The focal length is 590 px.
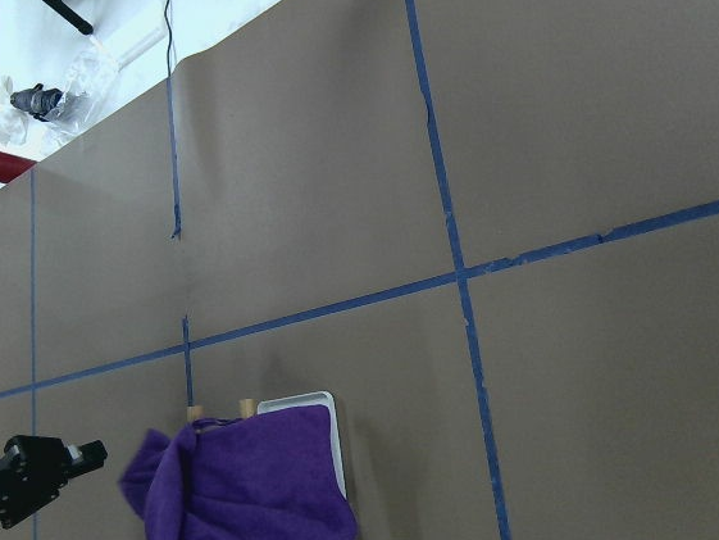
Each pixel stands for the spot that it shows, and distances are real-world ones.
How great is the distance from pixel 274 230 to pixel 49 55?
928 millimetres

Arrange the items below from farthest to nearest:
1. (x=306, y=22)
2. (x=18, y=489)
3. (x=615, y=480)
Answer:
(x=306, y=22) → (x=18, y=489) → (x=615, y=480)

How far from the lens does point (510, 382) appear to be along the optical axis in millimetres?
522

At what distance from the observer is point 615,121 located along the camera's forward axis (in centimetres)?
49.7

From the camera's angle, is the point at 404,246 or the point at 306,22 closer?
the point at 404,246

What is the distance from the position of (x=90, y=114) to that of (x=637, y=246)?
1.049m

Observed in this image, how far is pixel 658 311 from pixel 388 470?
28.7cm

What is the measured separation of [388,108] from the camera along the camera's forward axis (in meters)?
0.635

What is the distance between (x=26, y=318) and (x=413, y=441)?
80.3 cm

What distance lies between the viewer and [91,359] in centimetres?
90.7

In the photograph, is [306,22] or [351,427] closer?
[351,427]

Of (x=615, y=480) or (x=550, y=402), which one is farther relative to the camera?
(x=550, y=402)

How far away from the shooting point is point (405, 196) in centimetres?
61.0

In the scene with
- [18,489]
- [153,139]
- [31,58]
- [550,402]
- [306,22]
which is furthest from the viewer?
[31,58]

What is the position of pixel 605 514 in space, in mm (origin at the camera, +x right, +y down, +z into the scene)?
(192, 192, 465)

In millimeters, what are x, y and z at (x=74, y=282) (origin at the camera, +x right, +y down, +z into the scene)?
(-464, 21, 960)

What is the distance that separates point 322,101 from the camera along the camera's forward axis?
69.1cm

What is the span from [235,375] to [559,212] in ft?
1.395

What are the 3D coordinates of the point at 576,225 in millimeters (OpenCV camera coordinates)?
(184, -38, 506)

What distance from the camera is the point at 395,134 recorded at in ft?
2.056

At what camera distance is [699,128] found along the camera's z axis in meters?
0.461

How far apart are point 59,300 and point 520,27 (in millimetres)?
827

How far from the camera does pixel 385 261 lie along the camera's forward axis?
2.019 feet
